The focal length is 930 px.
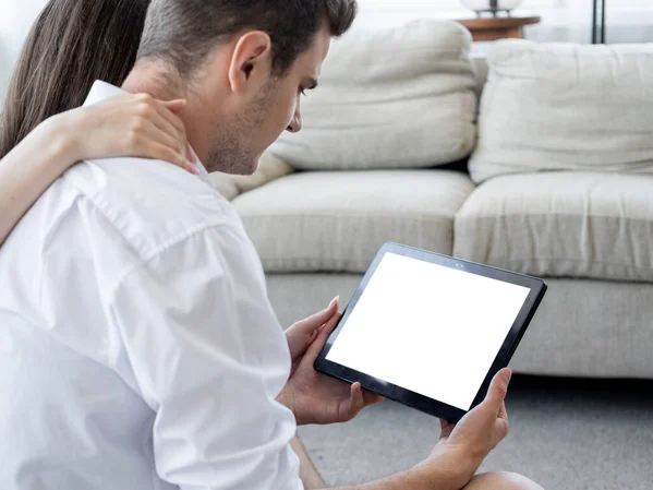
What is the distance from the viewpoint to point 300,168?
2.75 metres

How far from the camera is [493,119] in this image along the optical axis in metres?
2.57

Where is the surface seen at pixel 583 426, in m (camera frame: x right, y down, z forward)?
(0.58, 0.41, 2.07)

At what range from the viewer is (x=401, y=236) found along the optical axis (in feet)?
7.00

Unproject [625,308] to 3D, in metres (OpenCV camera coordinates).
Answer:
(0.66, 0.14, 2.04)

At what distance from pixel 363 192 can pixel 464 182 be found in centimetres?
36

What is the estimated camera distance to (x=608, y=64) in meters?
2.45

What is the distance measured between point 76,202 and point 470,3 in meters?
2.88

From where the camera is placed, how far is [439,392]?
1152mm

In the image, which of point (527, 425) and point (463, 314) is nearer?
point (463, 314)

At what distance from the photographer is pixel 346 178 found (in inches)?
97.9

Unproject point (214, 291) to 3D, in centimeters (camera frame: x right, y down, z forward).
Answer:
(-9, 4, 73)

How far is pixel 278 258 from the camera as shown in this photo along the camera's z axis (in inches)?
87.0

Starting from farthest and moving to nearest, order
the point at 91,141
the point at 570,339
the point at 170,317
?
the point at 570,339 > the point at 91,141 > the point at 170,317

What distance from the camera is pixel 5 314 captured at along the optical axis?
2.57 feet

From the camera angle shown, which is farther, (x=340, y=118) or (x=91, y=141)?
(x=340, y=118)

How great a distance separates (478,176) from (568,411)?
27.7 inches

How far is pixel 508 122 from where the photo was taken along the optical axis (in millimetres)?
2520

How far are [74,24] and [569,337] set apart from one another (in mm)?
1334

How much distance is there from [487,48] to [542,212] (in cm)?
78

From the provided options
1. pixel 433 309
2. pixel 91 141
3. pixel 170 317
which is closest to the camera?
pixel 170 317

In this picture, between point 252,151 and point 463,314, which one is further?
point 463,314

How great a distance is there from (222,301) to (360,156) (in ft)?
6.30
